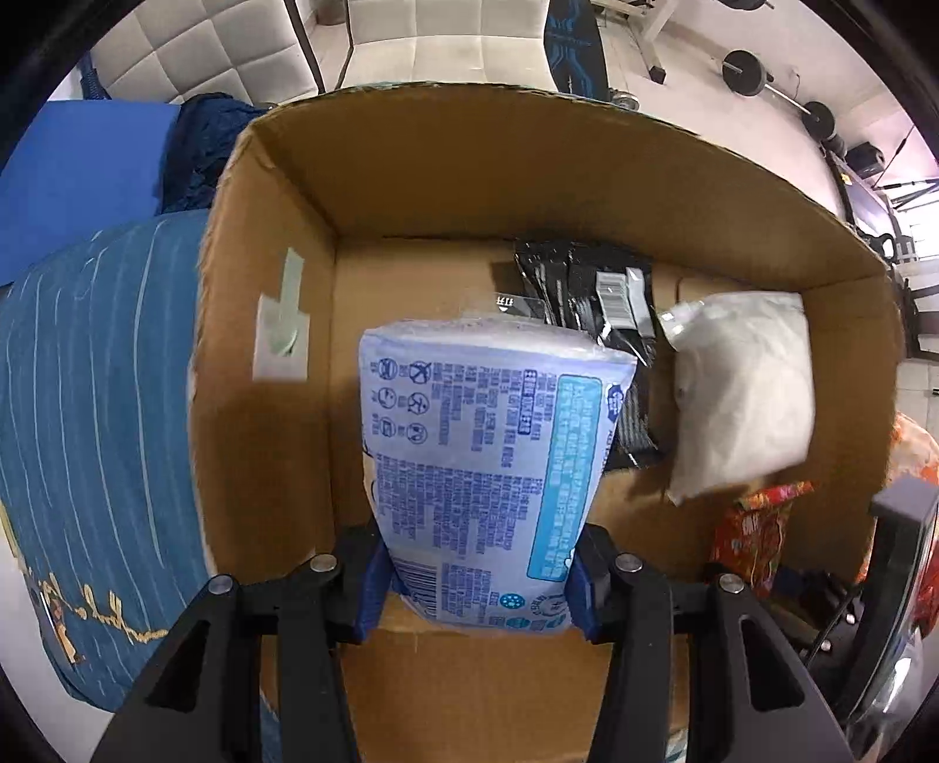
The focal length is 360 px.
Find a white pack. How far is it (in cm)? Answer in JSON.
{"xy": [490, 419], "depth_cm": 7.3}
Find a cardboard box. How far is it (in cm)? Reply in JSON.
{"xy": [402, 194], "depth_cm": 13.4}
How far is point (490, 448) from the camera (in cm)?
7.5
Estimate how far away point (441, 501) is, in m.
0.080
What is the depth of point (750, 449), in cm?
13.9
